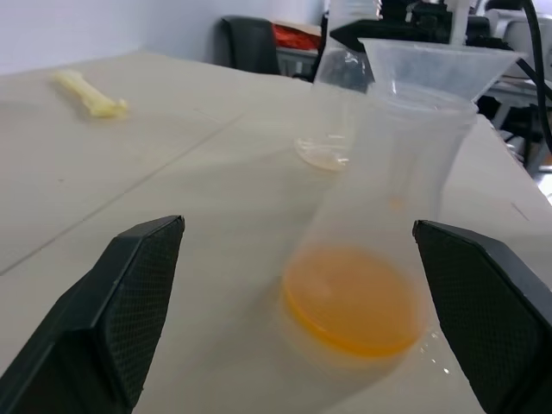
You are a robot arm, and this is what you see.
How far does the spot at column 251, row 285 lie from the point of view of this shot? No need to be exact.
20cm.
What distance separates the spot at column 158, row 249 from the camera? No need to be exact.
8cm.
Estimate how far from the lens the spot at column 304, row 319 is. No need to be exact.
18cm.
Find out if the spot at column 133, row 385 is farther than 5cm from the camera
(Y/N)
Y.
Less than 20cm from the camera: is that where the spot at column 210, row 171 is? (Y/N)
N.
